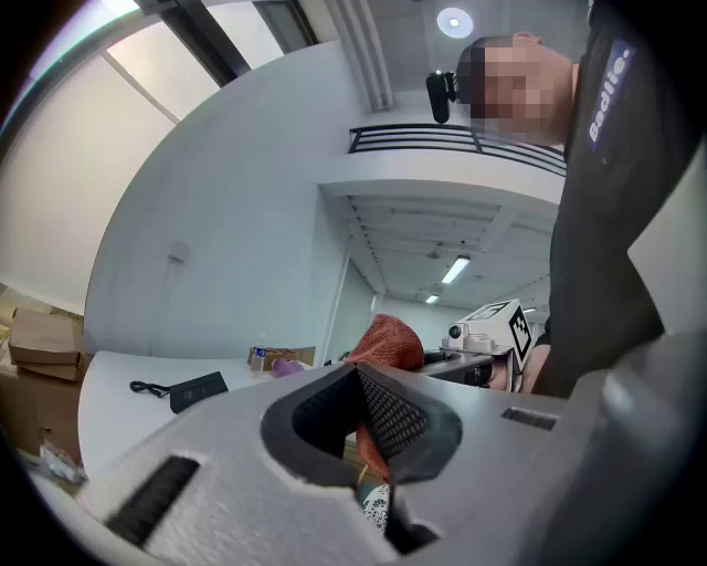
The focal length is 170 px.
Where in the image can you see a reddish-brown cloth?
(384, 341)

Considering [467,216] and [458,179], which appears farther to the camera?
[467,216]

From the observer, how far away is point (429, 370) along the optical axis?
12.3 centimetres

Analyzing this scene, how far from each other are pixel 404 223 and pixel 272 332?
6.400 ft

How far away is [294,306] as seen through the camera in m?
1.453

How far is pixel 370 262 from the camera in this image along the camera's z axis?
3290mm

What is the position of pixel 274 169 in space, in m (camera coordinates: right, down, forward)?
(-0.574, -0.812, 1.003)

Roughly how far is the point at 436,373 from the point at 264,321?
1.280m

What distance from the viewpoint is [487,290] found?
9.653ft

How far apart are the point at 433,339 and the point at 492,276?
94.12 inches

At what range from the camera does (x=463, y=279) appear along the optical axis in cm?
285.4

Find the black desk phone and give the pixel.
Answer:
(200, 388)

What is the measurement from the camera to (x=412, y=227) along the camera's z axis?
2.074m

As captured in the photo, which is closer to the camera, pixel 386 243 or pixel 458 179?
pixel 458 179

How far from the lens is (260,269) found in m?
1.060

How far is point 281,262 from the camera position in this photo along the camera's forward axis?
1237 mm

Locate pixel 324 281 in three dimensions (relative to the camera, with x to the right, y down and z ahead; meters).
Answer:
(-0.345, -0.008, 1.894)

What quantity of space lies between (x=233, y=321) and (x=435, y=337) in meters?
4.584

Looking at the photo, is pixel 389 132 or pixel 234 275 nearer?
pixel 234 275
